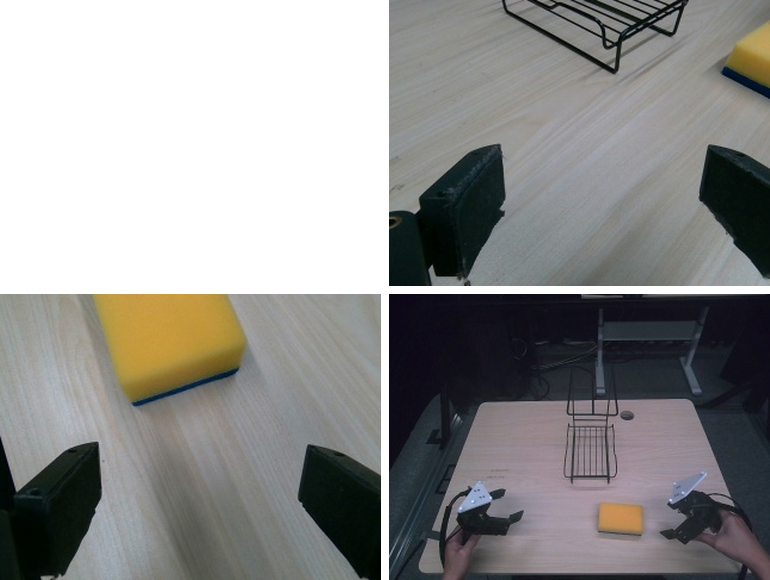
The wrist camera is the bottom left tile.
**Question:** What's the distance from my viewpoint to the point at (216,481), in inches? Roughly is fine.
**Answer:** 6 inches or so.

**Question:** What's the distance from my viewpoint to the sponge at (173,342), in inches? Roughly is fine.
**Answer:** 5 inches or so.

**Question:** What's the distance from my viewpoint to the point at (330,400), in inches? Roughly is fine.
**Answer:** 6 inches or so.

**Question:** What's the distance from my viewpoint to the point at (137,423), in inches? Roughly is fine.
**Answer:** 6 inches or so.

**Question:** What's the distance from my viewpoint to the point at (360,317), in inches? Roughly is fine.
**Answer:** 7 inches or so.

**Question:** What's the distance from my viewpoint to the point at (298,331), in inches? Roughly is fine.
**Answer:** 7 inches or so.

